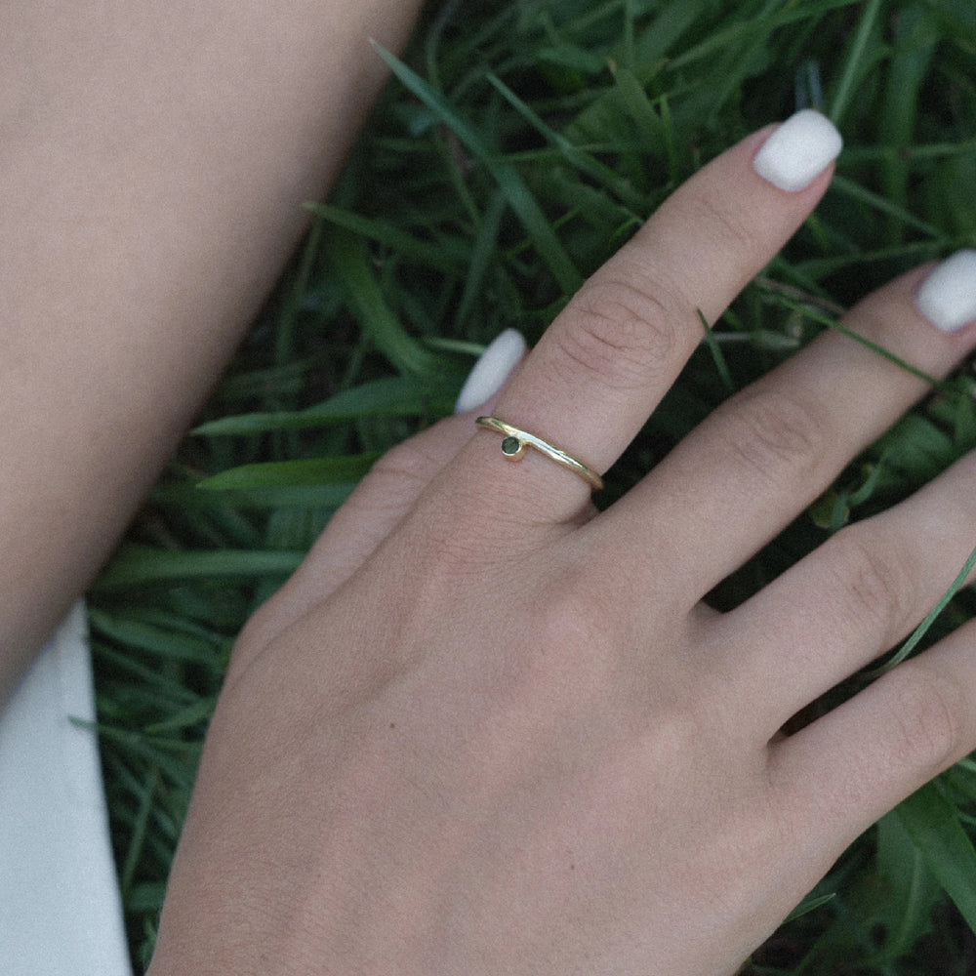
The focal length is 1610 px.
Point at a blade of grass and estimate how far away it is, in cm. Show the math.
Position in the image: (498, 173)
Endpoints: (375, 42), (582, 282)
Size in pixels = √((582 − 375)² + (282 − 42)²) = 317 px
Actual size ≈ 4.7 cm
Distance = focal length × actual size / size in pixels = 1610 × 4.7 / 317 = 23.9 cm
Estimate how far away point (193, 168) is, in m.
0.220
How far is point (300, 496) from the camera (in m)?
0.250
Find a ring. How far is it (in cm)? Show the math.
Position in the image: (539, 444)
Endpoints: (476, 420), (602, 481)
Size in pixels = √((602 − 476)² + (481 − 420)²) = 140 px
Actual size ≈ 1.8 cm
Distance = focal length × actual size / size in pixels = 1610 × 1.8 / 140 = 20.7 cm
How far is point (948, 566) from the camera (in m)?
0.222
